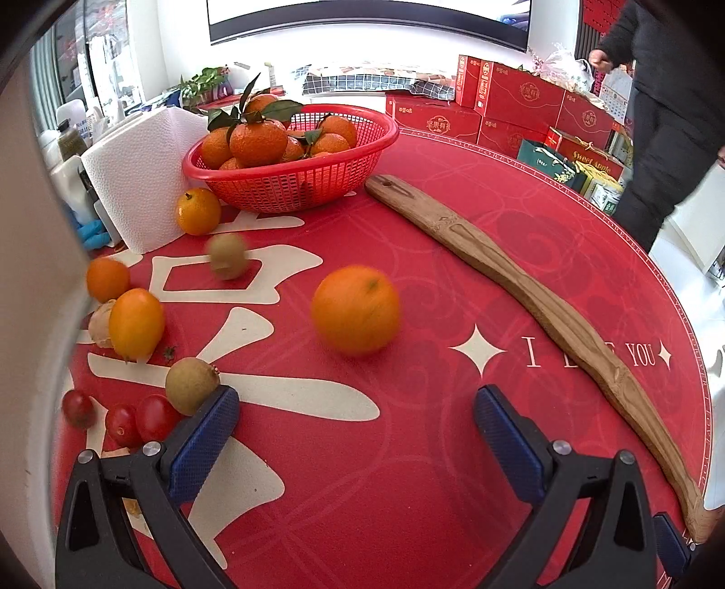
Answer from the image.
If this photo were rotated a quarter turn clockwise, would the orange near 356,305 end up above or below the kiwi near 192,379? below
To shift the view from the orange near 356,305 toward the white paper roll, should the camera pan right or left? left
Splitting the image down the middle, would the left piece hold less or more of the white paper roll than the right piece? more
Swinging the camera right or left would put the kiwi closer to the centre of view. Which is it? left
